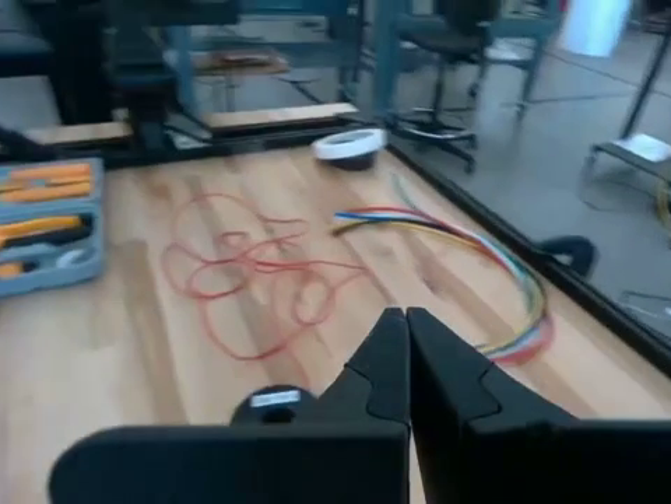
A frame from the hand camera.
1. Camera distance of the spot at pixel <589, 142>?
Approximately 3.187 m.
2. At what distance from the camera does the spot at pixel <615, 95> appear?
Approximately 4.112 m.
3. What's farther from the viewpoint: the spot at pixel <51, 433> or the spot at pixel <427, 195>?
The spot at pixel <427, 195>.
